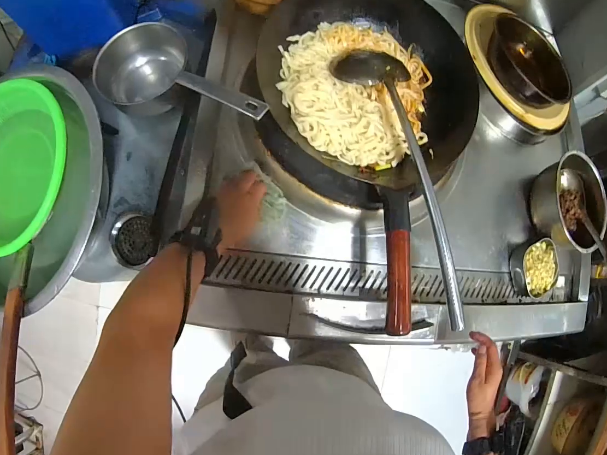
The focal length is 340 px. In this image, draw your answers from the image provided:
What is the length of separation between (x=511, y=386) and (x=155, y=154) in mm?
1602

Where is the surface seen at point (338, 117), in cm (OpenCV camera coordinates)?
(5.6, -16.5, 48.7)

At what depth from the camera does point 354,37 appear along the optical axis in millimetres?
502

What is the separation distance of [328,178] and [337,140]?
58 millimetres

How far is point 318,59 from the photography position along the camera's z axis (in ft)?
1.61

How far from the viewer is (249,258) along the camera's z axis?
1.790 feet

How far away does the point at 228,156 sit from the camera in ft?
1.82

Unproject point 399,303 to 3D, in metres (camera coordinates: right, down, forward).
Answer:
(0.126, 0.098, 0.415)

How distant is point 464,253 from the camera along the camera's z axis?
0.56 metres

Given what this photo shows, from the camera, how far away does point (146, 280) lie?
1.005ft

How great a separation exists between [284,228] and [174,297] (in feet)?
0.85

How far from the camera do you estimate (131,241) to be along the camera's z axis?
48.9cm

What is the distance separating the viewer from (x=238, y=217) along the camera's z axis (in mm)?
514

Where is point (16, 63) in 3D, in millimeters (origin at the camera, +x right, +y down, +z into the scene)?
(-639, -381, 487)

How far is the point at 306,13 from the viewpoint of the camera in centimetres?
50.0
